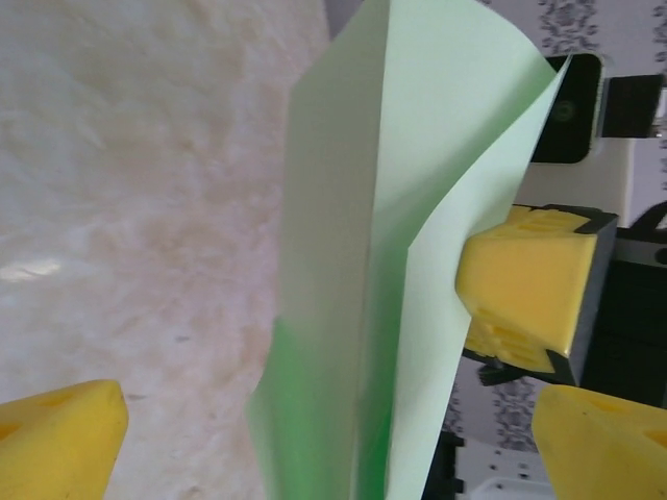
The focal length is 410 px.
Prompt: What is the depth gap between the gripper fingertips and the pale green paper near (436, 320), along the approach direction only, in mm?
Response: That'd be 9 mm.

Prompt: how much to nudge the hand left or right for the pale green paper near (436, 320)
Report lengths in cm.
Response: Roughly 2.4 cm to the right for the pale green paper near (436, 320).

